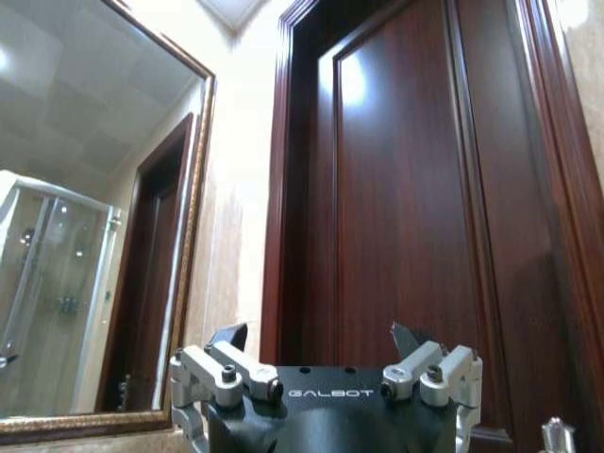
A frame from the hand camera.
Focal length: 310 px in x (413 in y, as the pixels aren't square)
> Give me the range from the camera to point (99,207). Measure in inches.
82 inches
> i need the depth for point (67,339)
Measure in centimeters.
149 centimeters
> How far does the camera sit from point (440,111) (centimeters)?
74 centimeters
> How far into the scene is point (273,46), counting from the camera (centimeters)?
120 centimeters
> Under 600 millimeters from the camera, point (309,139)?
No
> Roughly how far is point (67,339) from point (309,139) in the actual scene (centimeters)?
141 centimeters
